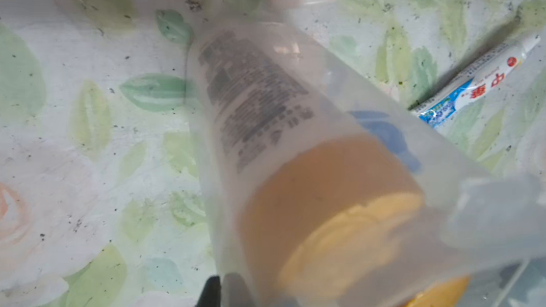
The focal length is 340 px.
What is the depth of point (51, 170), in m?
0.171
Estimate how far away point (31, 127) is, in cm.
16.1
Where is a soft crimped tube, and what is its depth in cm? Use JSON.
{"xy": [488, 70], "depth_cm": 22.9}
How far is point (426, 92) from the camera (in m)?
0.238
